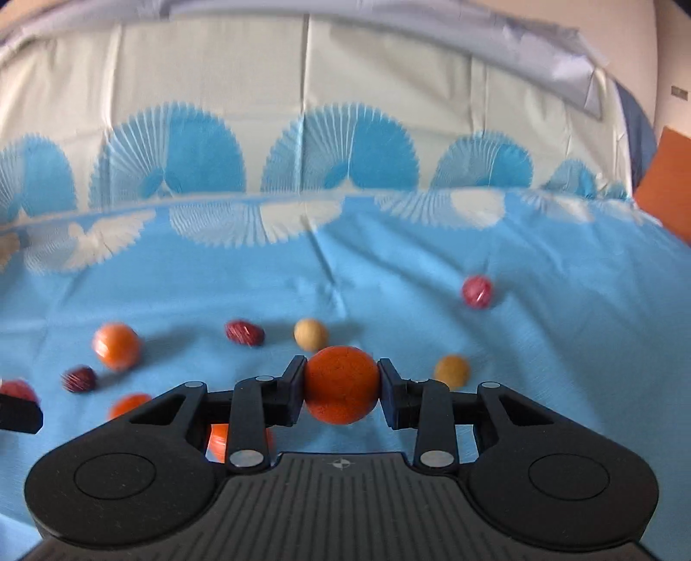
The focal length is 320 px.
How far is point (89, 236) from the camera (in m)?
0.38
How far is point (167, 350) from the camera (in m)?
0.23
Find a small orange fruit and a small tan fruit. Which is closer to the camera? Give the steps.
Small orange fruit: pixel (341, 376), depth ≈ 11.9 cm
Small tan fruit: pixel (310, 334), depth ≈ 24.0 cm
Depths: 11.9 < 24.0
Answer: small orange fruit
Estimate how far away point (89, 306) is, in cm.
26.6
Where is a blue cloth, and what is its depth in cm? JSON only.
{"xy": [586, 328], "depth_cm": 26.3}
